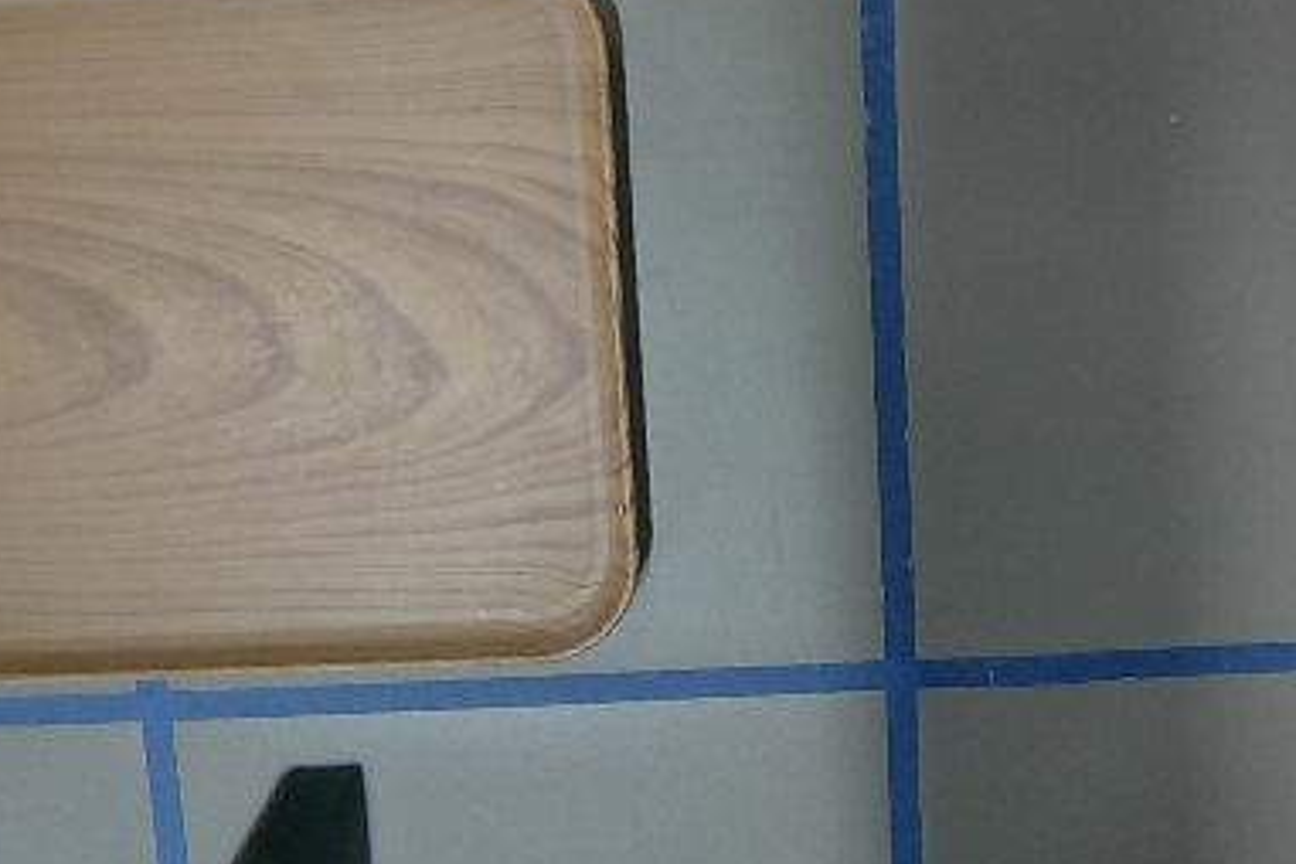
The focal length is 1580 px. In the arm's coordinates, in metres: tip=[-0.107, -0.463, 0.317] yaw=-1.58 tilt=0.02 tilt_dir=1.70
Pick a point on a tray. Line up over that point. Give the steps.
Tray: at (151, 314)
Going straight down, the gripper lands at: (784, 295)
Error right in the image ≈ -0.197 m
Error up in the image ≈ -0.002 m
Image right, in the arm's axes = (cos(yaw), sin(yaw)) = (cos(-1.58), sin(-1.58)) = (-0.009, -1.000)
Image up, in the arm's axes = (-sin(yaw), cos(yaw)) = (1.000, -0.009)
Move = error right · image right + error up · image up = -0.197 · (-0.009, -1.000) + (-0.002) · (1.000, -0.009) = (0.000, 0.197) m
New position = tip + move = (-0.107, -0.463) + (0.000, 0.197) = (-0.107, -0.266) m
Length of the move = √(0.000² + 0.197²) = 0.197 m
Lined up already (within 0.02 m)? 0.197 ≥ 0.02, so no
